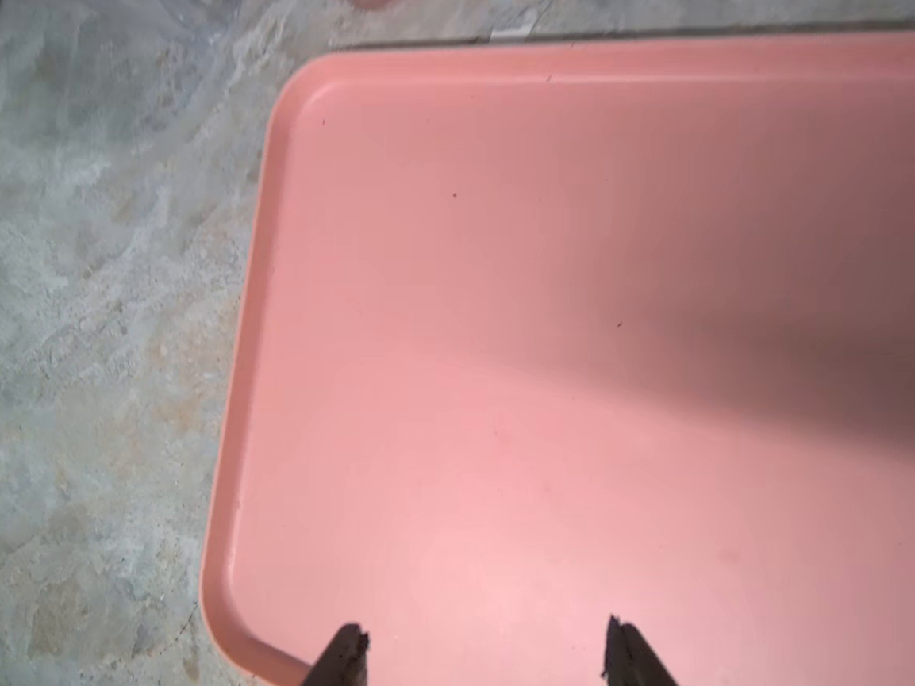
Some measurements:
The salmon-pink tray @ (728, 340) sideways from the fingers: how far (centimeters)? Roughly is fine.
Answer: right: 9 cm
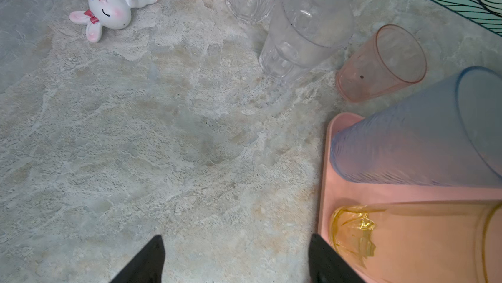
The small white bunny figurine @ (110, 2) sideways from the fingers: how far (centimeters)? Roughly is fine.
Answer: left: 13 cm
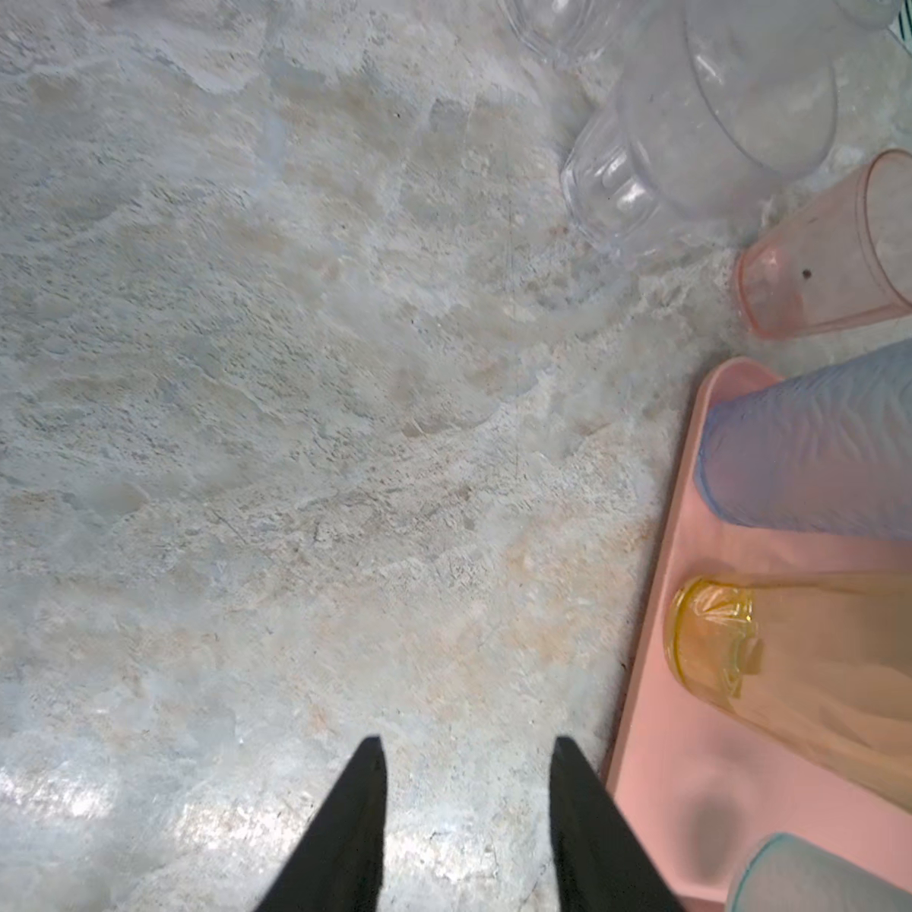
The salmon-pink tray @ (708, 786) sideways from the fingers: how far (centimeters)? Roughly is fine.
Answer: right: 13 cm
